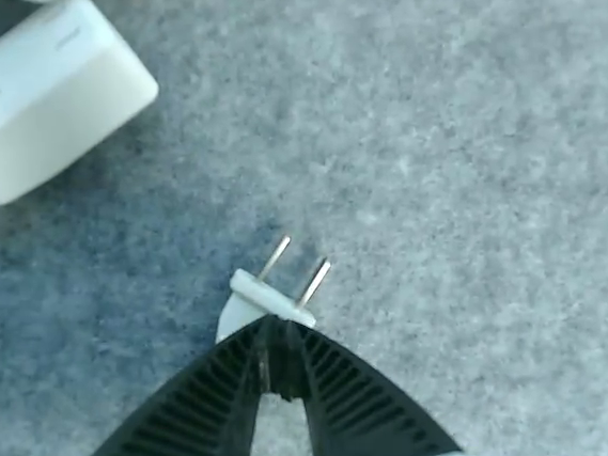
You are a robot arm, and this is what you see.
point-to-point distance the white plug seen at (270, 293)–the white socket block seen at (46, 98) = 70 mm
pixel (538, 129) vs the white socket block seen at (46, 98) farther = pixel (538, 129)
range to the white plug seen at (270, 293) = 132 mm
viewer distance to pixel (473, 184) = 139 mm
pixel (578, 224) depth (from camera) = 140 mm
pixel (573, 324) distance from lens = 138 mm
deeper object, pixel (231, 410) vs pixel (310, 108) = pixel (310, 108)
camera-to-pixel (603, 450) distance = 137 mm
